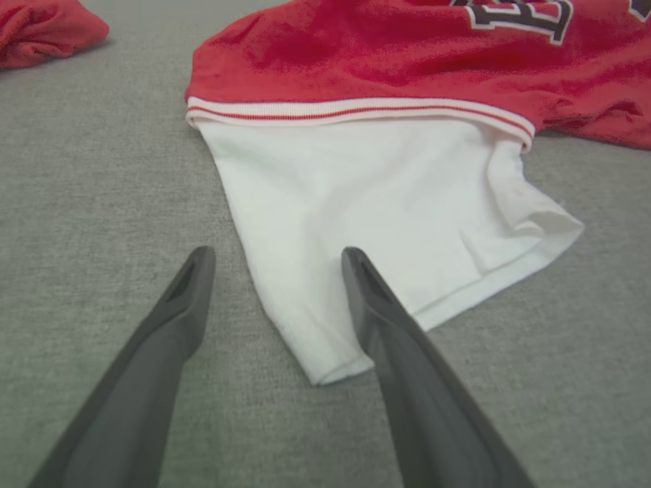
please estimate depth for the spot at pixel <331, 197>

13 centimetres or so.

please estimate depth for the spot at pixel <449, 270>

12 centimetres or so.

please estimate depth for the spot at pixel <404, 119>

15 centimetres or so.

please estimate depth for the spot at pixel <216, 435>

9 centimetres or so.

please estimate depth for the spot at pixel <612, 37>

19 centimetres or so.

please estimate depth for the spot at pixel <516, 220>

13 centimetres or so.

